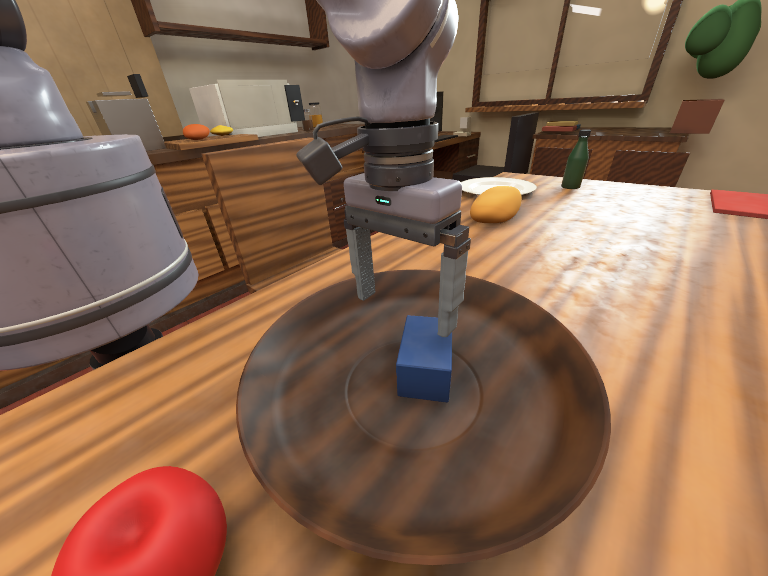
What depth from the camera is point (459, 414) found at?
323 millimetres

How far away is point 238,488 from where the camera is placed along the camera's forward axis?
10.96 inches

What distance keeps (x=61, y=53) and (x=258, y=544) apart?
283.9 centimetres

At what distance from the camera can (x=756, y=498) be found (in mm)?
250

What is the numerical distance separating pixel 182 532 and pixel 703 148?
3.423 metres

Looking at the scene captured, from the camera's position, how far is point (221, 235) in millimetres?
1870

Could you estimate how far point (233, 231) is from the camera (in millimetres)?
1101

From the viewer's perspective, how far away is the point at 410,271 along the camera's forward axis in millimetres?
477

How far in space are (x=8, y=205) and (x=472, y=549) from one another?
1.835 ft

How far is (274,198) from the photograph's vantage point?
1.182 metres

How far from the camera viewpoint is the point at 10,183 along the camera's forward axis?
33.5 centimetres

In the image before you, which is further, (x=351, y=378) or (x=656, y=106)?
(x=656, y=106)

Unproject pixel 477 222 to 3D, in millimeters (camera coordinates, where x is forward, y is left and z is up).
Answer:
(823, -255, 179)

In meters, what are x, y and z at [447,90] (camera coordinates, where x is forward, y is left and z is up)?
(3.209, -0.676, 2.101)

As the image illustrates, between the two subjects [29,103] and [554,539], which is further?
[29,103]

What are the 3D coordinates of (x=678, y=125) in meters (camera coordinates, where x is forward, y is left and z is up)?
(1.945, -1.899, 1.048)

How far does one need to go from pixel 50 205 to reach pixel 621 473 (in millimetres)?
677

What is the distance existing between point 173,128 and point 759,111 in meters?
4.085

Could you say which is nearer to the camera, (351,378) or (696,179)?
(351,378)

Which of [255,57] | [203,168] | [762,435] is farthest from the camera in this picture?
[255,57]

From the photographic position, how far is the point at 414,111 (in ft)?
0.755

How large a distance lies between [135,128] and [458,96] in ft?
9.409

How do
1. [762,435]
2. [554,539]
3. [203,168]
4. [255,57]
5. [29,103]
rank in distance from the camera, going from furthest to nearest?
[255,57] → [203,168] → [29,103] → [762,435] → [554,539]
